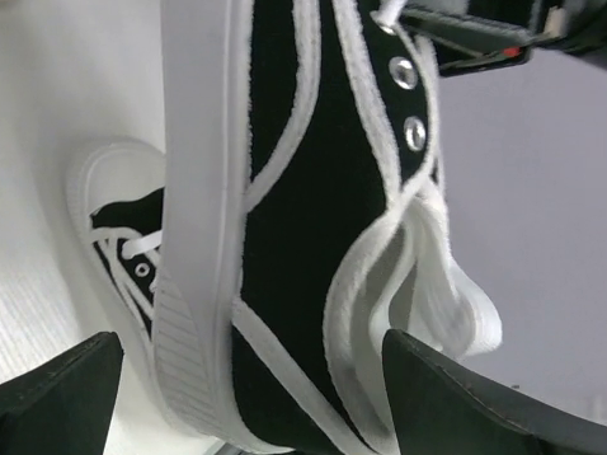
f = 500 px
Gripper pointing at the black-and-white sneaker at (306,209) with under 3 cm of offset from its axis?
No
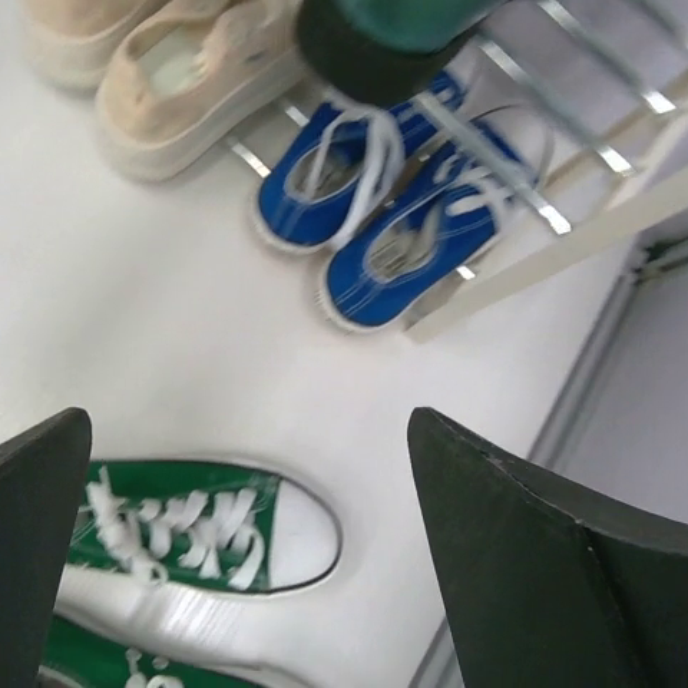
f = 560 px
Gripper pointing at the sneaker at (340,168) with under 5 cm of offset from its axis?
No
